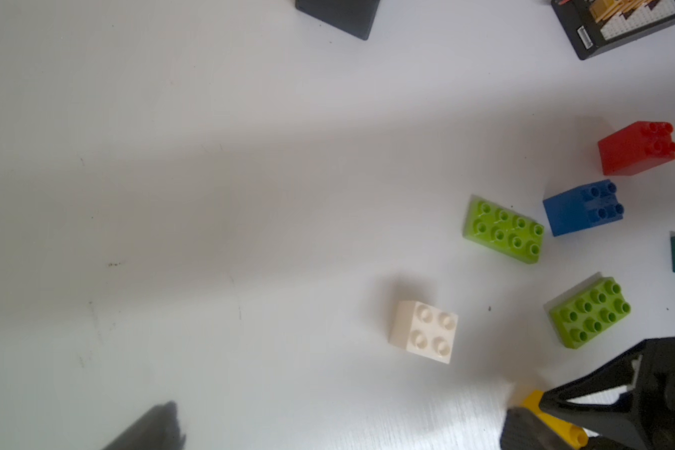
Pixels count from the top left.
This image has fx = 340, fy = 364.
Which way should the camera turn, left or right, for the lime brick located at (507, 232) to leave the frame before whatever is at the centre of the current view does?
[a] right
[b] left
[b] left
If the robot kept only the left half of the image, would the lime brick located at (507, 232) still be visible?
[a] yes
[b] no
[b] no
